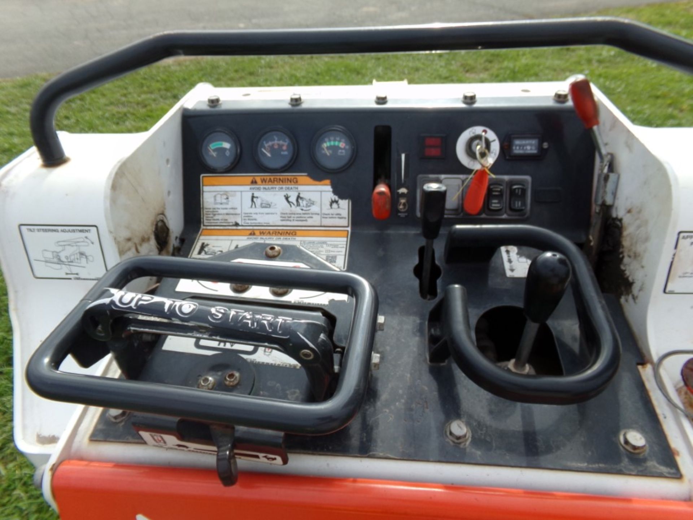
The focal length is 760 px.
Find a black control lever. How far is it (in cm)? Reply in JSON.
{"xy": [219, 328], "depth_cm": 68.0}
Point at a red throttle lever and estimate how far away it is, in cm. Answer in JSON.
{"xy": [588, 112], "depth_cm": 97.9}
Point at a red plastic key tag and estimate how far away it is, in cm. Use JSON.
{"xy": [476, 192], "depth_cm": 100.2}
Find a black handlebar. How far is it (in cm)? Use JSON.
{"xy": [198, 398], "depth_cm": 65.1}
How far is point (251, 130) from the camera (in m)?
1.108
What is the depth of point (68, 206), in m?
0.962
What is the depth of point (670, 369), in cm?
84.8
